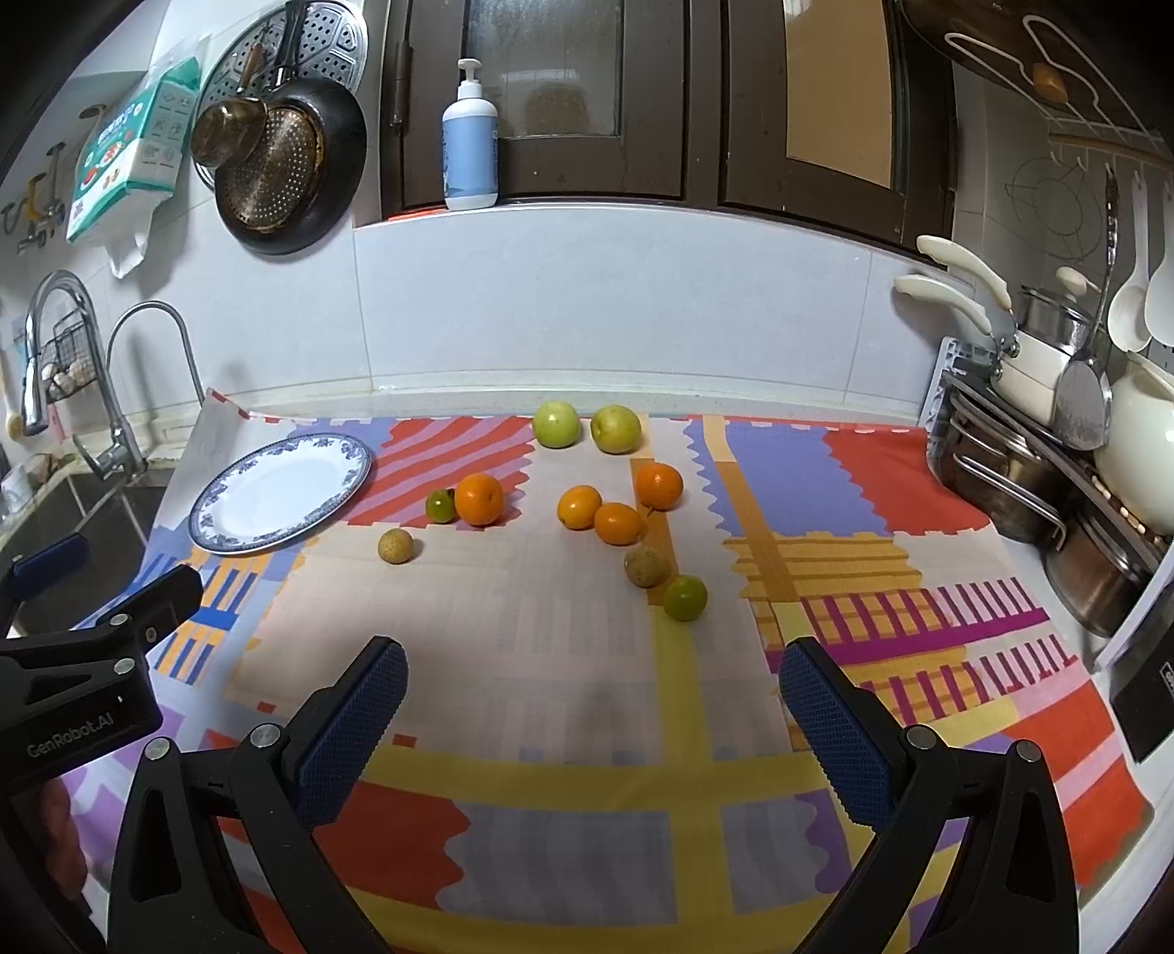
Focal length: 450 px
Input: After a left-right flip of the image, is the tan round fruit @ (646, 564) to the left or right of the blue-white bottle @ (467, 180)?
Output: left
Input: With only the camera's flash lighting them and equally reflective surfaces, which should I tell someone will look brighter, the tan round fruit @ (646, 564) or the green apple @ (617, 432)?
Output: the tan round fruit
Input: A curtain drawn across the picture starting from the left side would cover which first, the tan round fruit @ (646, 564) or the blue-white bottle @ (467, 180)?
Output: the blue-white bottle
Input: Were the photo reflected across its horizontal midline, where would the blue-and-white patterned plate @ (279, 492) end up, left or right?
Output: left
